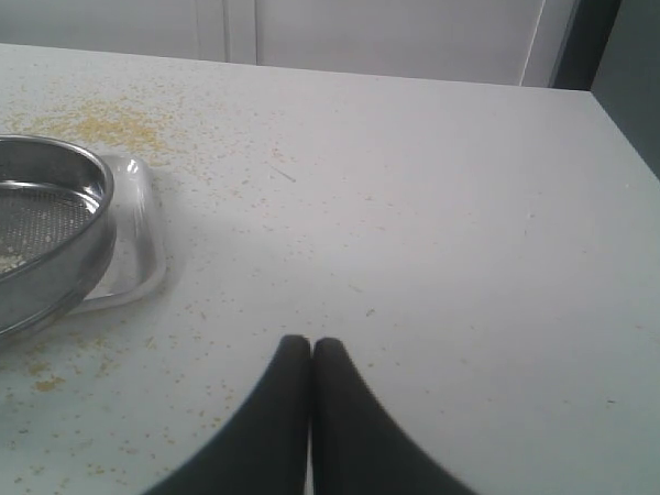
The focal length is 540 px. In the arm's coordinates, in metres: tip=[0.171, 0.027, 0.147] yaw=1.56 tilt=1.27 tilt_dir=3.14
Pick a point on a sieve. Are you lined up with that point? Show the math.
Sieve: pixel (37, 242)
Going straight down, the gripper lands: below the image
Offset right in the image ≈ -0.192 m
Offset up in the image ≈ 0.226 m
Image right, in the arm's axes = (cos(yaw), sin(yaw)) = (cos(1.56), sin(1.56)) = (0.011, 1.000)
Image up, in the arm's axes = (-sin(yaw), cos(yaw)) = (-1.000, 0.011)
Move = offset right × image right + offset up × image up = -0.192 × (0.011, 1.000) + 0.226 × (-1.000, 0.011) = (-0.228, -0.190) m
New position = tip + move = (0.171, 0.027) + (-0.228, -0.190) = (-0.057, -0.163) m
Length of the move = √((-0.228)² + (-0.190)²) = 0.297 m
Lined up (within 0.02 m)? 0.297 ≥ 0.02, so no
